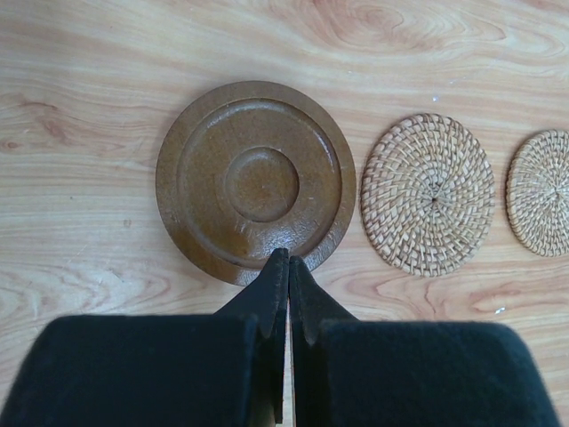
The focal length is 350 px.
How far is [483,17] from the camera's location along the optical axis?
0.793 feet

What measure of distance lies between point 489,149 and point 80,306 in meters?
0.276

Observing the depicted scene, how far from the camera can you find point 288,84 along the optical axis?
7.79 inches

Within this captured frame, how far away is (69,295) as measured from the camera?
0.546 ft

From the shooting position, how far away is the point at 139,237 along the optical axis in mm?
176

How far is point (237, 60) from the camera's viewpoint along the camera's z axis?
18.8cm

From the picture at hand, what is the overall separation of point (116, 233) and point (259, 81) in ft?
0.349

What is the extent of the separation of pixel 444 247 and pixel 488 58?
0.140 m

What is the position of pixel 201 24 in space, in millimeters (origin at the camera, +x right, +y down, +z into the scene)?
(-47, -101, 181)

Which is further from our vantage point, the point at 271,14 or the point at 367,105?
the point at 367,105

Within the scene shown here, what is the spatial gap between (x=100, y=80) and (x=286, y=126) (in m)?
0.095

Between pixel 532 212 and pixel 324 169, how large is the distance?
6.73 inches

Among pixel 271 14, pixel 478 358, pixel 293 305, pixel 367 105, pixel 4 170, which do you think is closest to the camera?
pixel 478 358

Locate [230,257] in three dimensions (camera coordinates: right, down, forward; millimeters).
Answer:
(-31, 21, 182)

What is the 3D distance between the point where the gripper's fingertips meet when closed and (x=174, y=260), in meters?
0.068

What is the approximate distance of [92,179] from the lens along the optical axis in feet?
0.551

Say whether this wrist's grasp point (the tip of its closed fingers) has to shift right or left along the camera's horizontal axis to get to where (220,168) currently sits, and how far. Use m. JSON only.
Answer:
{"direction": "left", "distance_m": 0.035}

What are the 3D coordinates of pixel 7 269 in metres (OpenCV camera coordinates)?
(-0.130, 0.024, 0.158)

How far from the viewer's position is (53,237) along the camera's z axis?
163mm

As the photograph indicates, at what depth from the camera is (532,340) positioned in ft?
0.886

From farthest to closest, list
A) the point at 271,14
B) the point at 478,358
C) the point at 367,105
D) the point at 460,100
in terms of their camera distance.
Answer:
1. the point at 460,100
2. the point at 367,105
3. the point at 271,14
4. the point at 478,358

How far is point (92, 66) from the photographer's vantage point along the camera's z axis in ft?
0.544

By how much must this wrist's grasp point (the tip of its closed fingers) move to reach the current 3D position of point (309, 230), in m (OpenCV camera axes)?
(0.012, -0.011, 0.047)

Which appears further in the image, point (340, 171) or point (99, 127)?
point (340, 171)

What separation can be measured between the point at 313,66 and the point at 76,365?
20.2 centimetres

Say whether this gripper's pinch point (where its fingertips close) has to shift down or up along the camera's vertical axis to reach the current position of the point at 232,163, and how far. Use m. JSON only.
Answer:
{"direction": "up", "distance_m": 0.047}

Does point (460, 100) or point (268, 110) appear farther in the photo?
point (460, 100)
